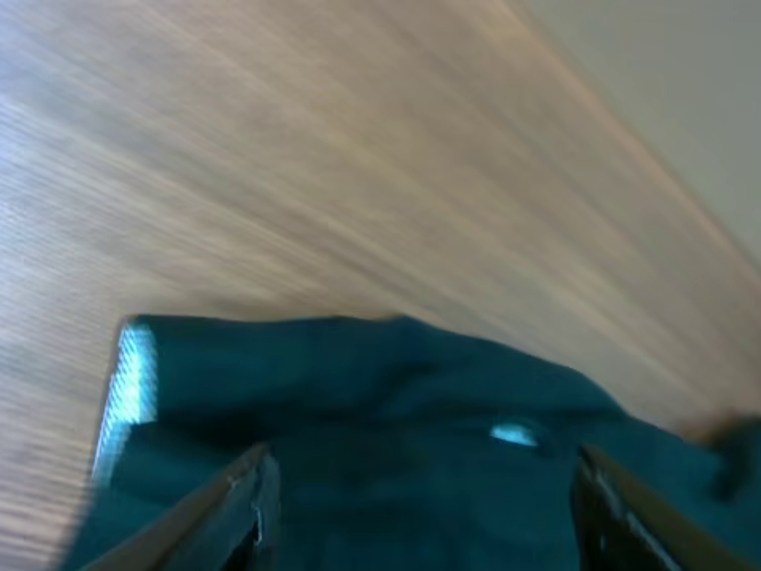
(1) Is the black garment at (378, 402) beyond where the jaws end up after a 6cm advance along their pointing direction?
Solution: Yes.
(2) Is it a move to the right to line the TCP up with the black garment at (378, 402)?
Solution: No.
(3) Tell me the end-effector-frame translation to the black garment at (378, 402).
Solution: 2.3cm to the left, 7.8cm down, 11.7cm forward.
